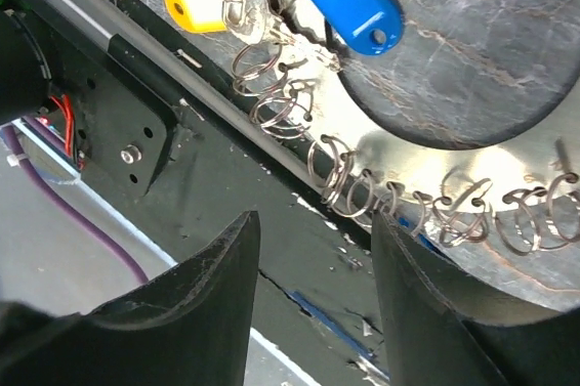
(1) Turning the camera which way, right or left, would fail to move the yellow tag located at [194, 2] toward the centre of the frame?
Solution: right
(2) Seen from the wrist camera, if the yellow tag located at [194, 2] were carried over to a box held by the gripper, which way would the yellow tag located at [194, 2] move, left or right?
Solution: right
